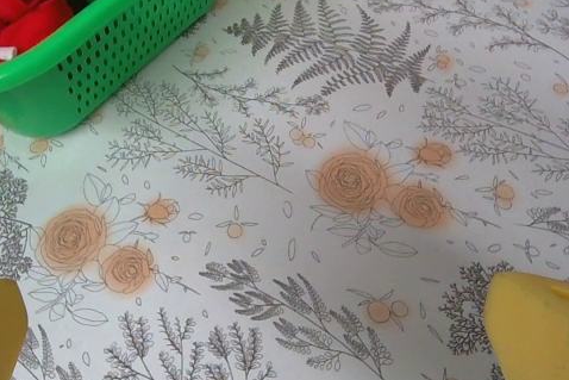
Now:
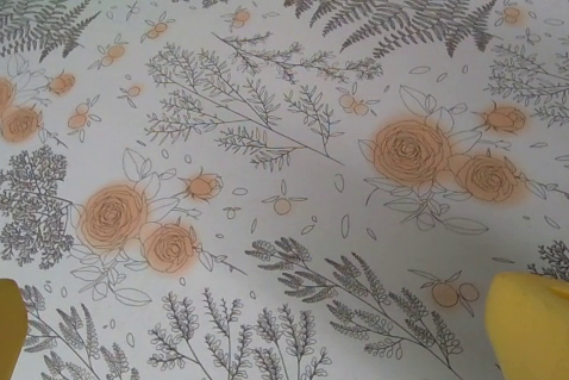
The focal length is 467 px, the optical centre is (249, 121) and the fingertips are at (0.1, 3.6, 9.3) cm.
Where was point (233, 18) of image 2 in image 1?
[194, 53]
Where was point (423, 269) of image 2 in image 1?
[360, 289]
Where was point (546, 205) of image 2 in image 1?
[467, 231]
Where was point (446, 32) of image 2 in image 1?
[386, 74]
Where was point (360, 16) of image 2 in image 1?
[310, 56]
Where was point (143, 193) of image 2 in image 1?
[103, 217]
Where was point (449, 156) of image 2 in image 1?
[385, 186]
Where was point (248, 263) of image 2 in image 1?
[202, 284]
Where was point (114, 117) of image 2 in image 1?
[76, 143]
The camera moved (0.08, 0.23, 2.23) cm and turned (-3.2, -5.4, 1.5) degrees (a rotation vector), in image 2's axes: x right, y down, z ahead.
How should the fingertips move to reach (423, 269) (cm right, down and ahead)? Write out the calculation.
Match in image 1: (360, 289)
Lens distortion: small
Corrected for the turn = (360, 289) rotated by (3.2, 5.4, -1.5) degrees = (409, 261)
Disparity in x = 409 - 423 = -14 px
Pixels from centre = 409 - 249 = 160 px
Depth = (focal length * move right - pixels from centre * move ahead) / disparity = (467 * 0.08 - 160 * 2.23) / (-14) = (37.36 - 356.8) / (-14) = -319.44 / (-14) = 22.8 cm
Right of the camera: about 8.6 cm
Down from the camera: about 7.4 cm
From the fingertips = (right, down, depth) - fingertips = (8.6, 7.4, 22.8) - (0.1, 3.6, 9.3) = (8.5, 3.8, 13.5) cm
If I closed now, would that point be between the fingertips? no
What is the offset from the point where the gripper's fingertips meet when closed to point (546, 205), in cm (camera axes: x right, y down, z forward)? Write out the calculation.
Match in image 1: (467, 231)
Lens distortion: small, but the parallax is too slight for a reliable depth
Estimated depth: about 23.0 cm
Right of the camera: about 14.9 cm
Down from the camera: about 4.2 cm
From the fingertips = (right, down, depth) - fingertips = (14.9, 4.2, 23.0) - (0.1, 3.6, 9.3) = (14.8, 0.6, 13.7) cm
If I closed now, would that point be between the fingertips? no
